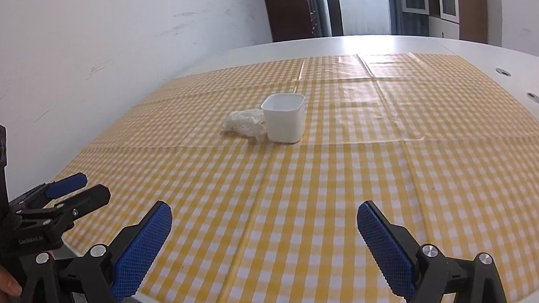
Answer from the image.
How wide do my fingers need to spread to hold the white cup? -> around 2.4 inches
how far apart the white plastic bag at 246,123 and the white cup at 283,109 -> around 3.5 inches
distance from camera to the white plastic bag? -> around 15.6 inches
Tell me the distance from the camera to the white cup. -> around 13.0 inches
